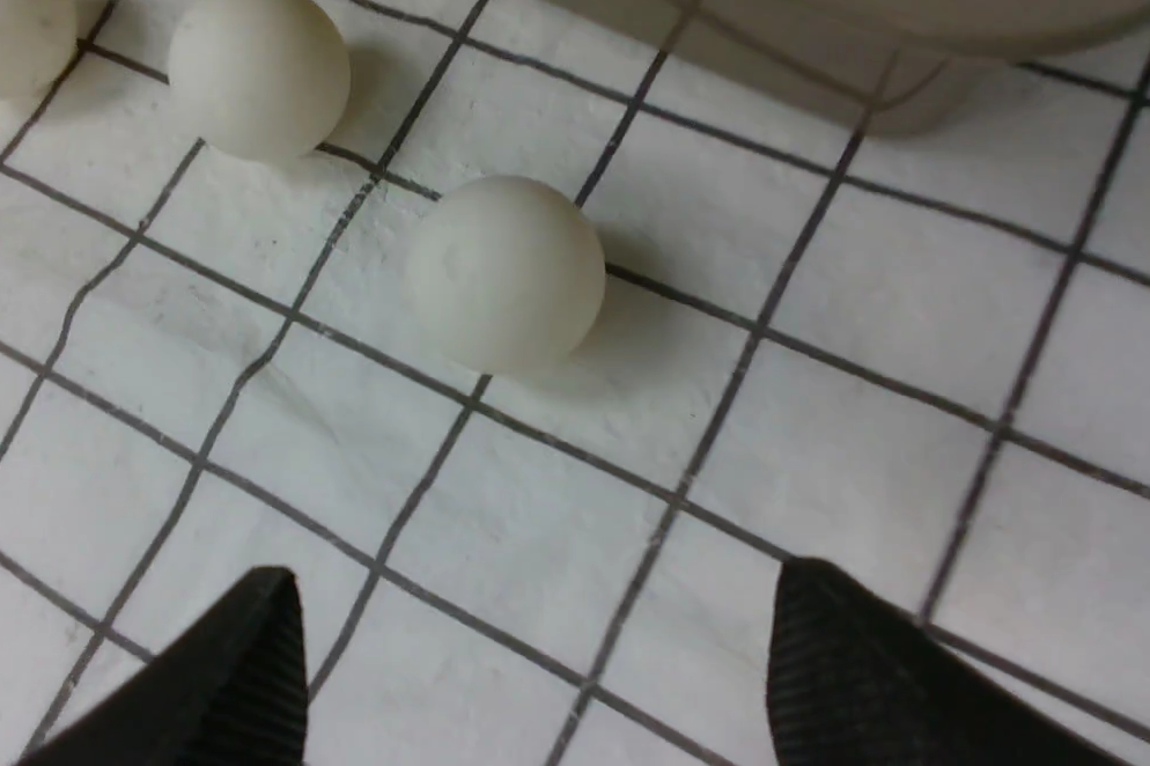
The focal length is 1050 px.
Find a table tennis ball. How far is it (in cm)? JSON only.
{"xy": [257, 58], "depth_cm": 25.0}
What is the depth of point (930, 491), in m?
0.216
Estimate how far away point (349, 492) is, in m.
0.237
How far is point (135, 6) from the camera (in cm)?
30.1
